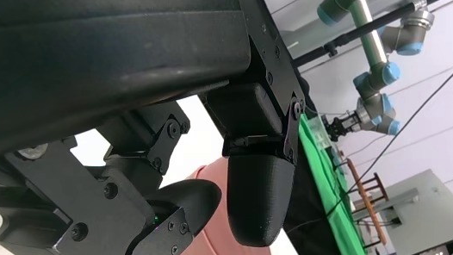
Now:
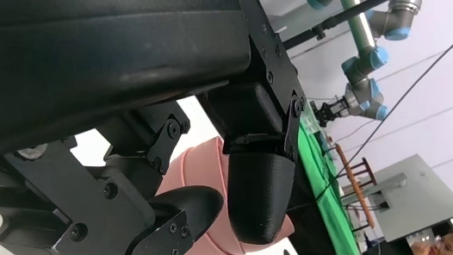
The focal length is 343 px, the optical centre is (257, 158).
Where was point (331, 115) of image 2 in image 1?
[343, 129]
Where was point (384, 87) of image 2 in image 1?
[396, 102]
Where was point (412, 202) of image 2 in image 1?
[425, 218]
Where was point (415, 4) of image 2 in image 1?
[427, 20]
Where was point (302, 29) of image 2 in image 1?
[314, 46]
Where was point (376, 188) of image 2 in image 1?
[388, 203]
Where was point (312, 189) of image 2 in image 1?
[323, 204]
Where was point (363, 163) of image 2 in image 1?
[375, 178]
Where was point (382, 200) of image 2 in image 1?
[394, 215]
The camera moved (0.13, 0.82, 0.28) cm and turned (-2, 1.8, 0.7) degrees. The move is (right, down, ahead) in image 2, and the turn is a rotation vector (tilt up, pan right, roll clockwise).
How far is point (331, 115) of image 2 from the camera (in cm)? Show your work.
In image 1: (343, 129)
Lens distortion: small
Without the rotation = (343, 129) rotated by (2, -1.8, -0.7) degrees = (331, 116)
Shift in y = 116 - 115 = 1 px, too small to triangulate
Estimated depth ≈ 164.4 cm
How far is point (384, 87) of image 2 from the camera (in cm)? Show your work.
In image 1: (396, 102)
Lens distortion: small
Without the rotation = (396, 102) rotated by (2, -1.8, -0.7) degrees = (384, 89)
Shift in y = 89 - 87 = 2 px, too small to triangulate
Estimated depth ≈ 252.1 cm
